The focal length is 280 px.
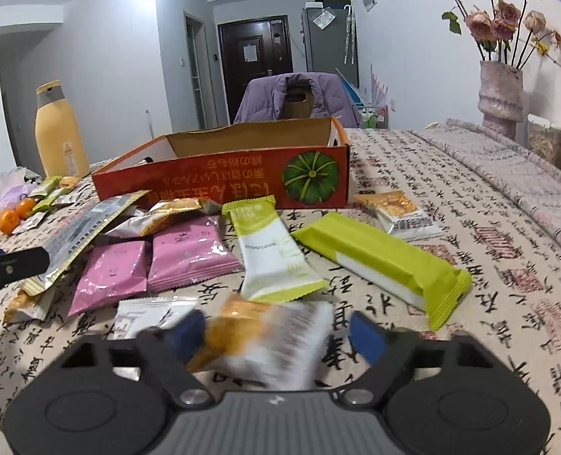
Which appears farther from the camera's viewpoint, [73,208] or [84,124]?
[84,124]

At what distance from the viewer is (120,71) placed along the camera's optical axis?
2257 mm

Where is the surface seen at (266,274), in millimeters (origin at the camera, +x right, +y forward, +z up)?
(-9, 181, -31)

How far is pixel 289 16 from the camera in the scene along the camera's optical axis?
3.65 meters

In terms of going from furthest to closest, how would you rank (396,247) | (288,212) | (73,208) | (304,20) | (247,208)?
1. (304,20)
2. (73,208)
3. (288,212)
4. (247,208)
5. (396,247)

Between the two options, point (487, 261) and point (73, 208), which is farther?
point (73, 208)

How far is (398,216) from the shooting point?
24.3 cm

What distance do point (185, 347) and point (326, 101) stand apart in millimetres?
1247

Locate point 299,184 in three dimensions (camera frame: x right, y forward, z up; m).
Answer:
(0.019, 0.287, 0.045)

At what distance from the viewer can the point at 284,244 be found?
0.21 metres

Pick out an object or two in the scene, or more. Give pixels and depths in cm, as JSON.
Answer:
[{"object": "orange-and-white snack packet", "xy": [262, 338], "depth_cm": 11.2}, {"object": "orange box", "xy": [220, 173], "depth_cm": 28.9}]

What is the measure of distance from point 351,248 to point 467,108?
40.65 inches

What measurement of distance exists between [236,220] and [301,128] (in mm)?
284

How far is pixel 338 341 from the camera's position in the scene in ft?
0.49

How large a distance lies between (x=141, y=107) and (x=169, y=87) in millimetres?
357

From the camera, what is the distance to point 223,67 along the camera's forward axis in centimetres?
414.6

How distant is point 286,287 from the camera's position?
0.18 m

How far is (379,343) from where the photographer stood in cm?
9.2
